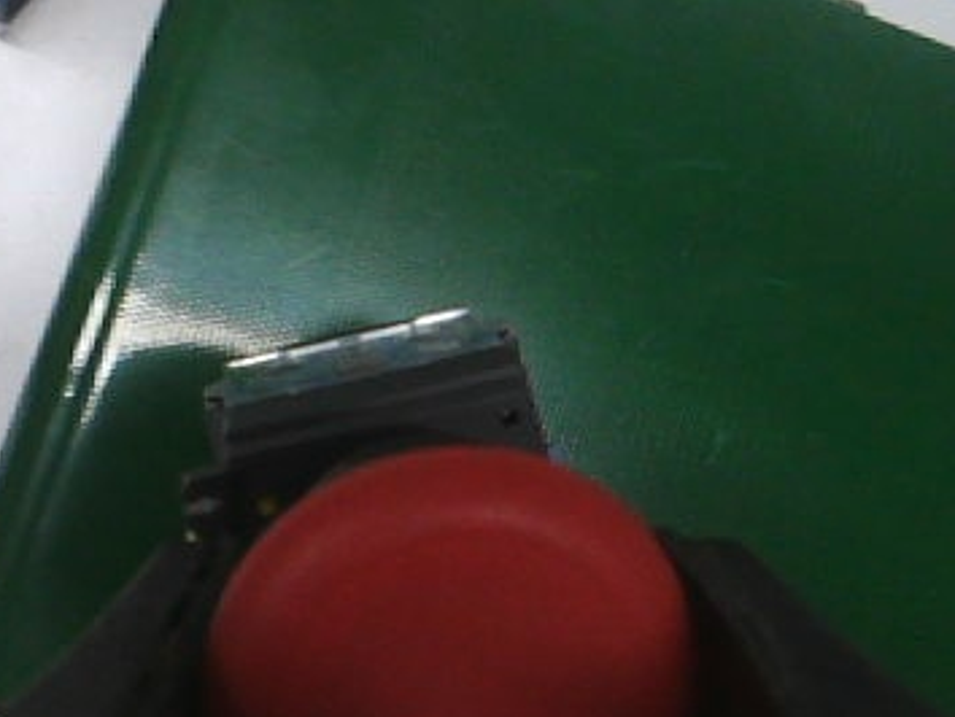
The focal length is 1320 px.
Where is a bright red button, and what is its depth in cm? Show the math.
Location: (449, 661)
Edge pixels: (209, 691), (689, 691)
Apparent size = 689 − 209 = 480 px
Real size ≈ 3.7 cm
Distance = focal length × real size ÷ apparent size = 1320 × 3.7 ÷ 480 = 10.2 cm
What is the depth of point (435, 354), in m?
0.14
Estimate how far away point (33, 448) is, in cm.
19.9
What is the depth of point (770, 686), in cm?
9.2
